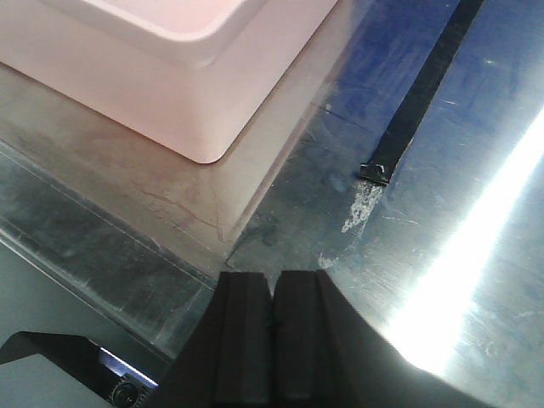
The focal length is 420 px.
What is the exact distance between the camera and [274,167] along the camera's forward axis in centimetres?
24.4

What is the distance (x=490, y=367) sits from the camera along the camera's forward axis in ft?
0.631

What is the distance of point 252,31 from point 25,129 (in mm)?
153

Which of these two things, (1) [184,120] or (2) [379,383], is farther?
(1) [184,120]

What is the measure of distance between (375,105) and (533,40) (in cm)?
13.6

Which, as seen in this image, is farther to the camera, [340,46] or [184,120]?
[340,46]

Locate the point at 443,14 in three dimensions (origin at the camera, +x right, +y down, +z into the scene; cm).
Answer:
(12.7, -13.0, 31.2)

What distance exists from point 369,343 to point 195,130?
15.9 cm

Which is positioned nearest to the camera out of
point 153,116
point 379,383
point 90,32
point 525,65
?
point 379,383

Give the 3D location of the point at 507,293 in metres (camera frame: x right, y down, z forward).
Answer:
(0.118, 0.051, 0.210)

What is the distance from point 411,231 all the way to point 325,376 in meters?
0.164

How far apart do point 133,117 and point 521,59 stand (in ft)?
0.850

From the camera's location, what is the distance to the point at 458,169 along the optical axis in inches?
9.65

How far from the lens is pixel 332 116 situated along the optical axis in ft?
0.864

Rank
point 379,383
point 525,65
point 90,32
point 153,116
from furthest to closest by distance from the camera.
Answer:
1. point 525,65
2. point 153,116
3. point 90,32
4. point 379,383

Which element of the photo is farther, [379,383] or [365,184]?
[365,184]

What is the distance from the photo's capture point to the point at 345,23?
11.98 inches

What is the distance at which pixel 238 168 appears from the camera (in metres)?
0.244

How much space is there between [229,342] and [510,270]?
0.187 meters

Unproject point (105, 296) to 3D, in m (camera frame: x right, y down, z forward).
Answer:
(-0.079, 0.051, 0.204)

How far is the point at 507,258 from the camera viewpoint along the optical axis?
219 mm

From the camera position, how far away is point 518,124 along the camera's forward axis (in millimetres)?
262

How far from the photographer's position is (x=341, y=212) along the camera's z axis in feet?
0.755
